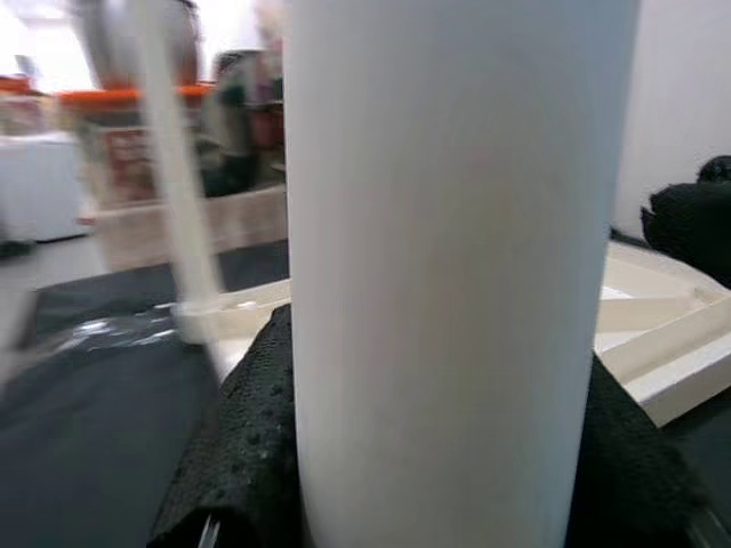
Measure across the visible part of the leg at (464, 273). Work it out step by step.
Physical span ≈ 4.3 cm
Edge pixels: (291, 273), (602, 273)
Span in the image = 602 - 291 = 311 px
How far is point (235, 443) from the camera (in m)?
0.058
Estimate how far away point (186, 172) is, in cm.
41.5
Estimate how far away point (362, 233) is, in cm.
5.9
